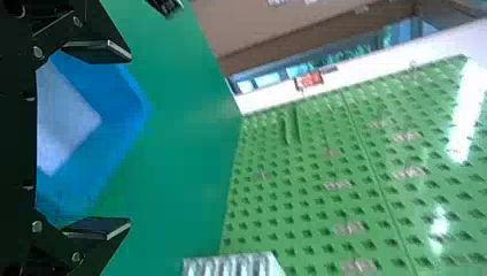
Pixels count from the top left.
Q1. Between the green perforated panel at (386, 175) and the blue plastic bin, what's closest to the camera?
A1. The blue plastic bin

